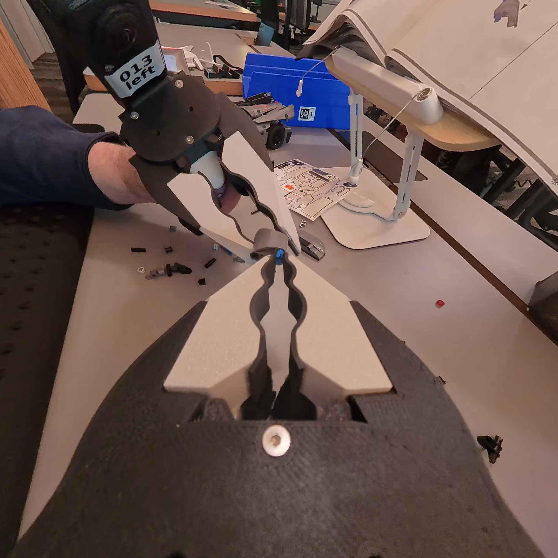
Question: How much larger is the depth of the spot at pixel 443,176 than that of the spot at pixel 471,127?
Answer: About 31.8 cm.

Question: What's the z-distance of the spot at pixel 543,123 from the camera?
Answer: The depth is 16.7 cm.

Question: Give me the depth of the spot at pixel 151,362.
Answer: 7.0 cm.

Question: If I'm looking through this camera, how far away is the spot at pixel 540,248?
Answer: The spot at pixel 540,248 sits about 38.4 cm away.

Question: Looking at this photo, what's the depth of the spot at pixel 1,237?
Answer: I'd say 26.3 cm.

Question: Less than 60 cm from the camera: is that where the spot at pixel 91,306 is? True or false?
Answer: true

